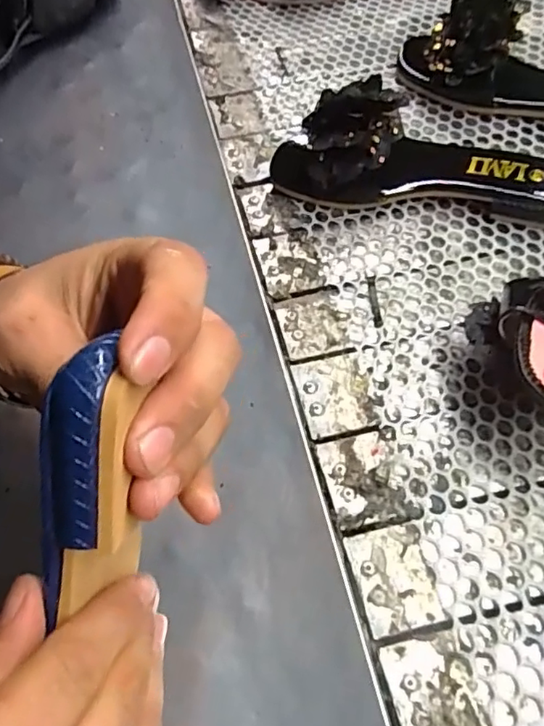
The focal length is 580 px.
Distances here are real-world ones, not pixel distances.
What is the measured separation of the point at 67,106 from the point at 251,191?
0.20 metres

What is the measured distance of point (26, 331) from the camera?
21.4 centimetres

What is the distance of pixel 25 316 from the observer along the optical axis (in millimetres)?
215

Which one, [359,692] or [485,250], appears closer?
[359,692]

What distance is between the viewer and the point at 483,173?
0.50 metres

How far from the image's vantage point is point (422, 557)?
0.35m

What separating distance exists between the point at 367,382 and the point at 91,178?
29.9 centimetres

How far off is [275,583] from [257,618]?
2.1 centimetres

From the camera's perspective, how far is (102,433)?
165mm

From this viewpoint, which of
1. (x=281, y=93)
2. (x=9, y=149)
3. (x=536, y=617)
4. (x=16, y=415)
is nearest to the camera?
(x=536, y=617)

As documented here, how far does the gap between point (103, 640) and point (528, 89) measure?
59.9 centimetres

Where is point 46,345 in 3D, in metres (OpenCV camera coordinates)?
(-0.085, -0.005, 0.214)

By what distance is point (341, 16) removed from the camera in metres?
0.69

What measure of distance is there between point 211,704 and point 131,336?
22.2cm

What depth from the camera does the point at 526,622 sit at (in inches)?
12.90

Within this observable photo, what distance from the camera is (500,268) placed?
18.71 inches

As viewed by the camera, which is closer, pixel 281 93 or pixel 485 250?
pixel 485 250

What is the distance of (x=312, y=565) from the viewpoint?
31.6cm

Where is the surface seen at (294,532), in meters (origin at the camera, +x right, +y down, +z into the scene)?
(0.012, 0.099, 0.325)

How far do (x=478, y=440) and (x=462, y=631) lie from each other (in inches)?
4.94

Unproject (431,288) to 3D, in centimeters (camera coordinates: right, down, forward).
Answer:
(12.7, -5.6, 46.8)

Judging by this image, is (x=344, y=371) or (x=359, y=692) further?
(x=344, y=371)

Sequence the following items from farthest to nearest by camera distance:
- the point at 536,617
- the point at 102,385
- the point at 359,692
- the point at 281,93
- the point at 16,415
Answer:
the point at 281,93 > the point at 16,415 > the point at 536,617 > the point at 359,692 > the point at 102,385
